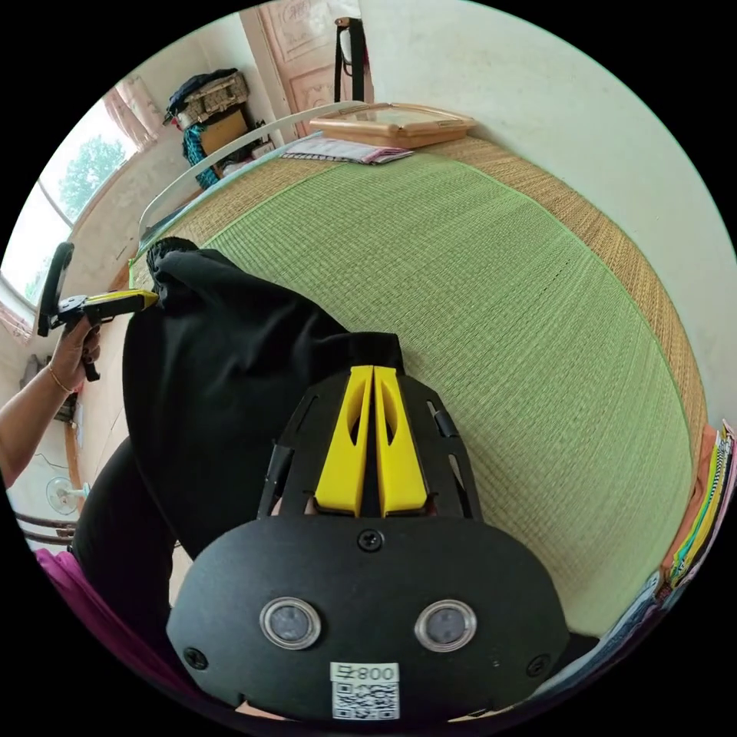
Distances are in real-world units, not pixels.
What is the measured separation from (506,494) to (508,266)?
0.947ft

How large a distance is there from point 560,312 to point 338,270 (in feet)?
1.012

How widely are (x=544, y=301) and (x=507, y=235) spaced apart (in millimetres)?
128

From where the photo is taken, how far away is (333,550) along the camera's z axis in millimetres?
43

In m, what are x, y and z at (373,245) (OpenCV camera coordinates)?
(0.002, -0.183, 0.273)

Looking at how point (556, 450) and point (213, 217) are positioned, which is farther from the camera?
point (213, 217)

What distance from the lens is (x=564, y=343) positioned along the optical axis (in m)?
0.211

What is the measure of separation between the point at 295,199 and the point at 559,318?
0.495 meters

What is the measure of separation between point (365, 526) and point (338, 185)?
1.660 ft

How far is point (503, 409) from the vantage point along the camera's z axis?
0.202 metres

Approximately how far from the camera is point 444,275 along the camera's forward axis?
250 millimetres

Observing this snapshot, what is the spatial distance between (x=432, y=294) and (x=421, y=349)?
0.074 meters

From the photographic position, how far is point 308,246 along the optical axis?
0.935 ft

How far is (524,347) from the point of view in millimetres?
216

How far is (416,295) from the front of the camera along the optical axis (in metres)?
0.245

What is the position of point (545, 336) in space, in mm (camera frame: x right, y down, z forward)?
(215, -49, 216)

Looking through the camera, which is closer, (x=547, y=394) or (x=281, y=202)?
(x=547, y=394)

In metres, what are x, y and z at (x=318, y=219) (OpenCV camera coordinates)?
(-0.088, -0.260, 0.301)

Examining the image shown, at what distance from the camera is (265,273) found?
0.276 meters

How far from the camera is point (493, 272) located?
24.5cm
